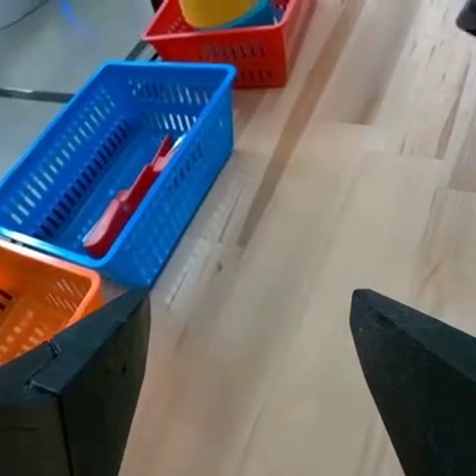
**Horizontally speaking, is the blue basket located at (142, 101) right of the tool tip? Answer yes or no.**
No.

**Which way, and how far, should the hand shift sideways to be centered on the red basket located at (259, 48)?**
Right 21 mm.

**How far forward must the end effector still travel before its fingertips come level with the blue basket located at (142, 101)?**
~241 mm.

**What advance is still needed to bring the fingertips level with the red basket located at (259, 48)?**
~232 mm.

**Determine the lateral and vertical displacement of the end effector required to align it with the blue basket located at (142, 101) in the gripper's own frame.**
Left 65 mm / up 46 mm.

